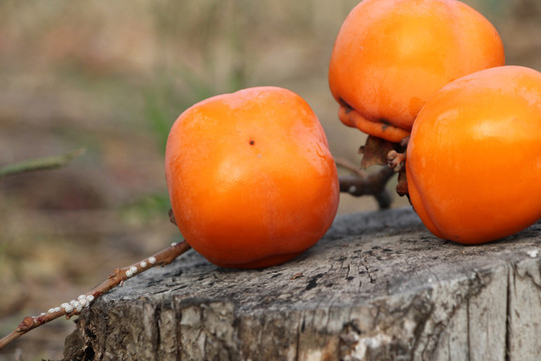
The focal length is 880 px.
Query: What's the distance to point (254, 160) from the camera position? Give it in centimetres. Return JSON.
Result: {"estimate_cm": 34.6}
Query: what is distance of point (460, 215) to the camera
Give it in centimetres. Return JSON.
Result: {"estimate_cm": 33.5}
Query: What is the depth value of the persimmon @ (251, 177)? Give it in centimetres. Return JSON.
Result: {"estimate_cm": 34.4}
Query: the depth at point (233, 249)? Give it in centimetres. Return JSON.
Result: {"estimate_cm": 35.2}
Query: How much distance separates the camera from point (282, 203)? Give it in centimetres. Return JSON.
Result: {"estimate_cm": 34.8}
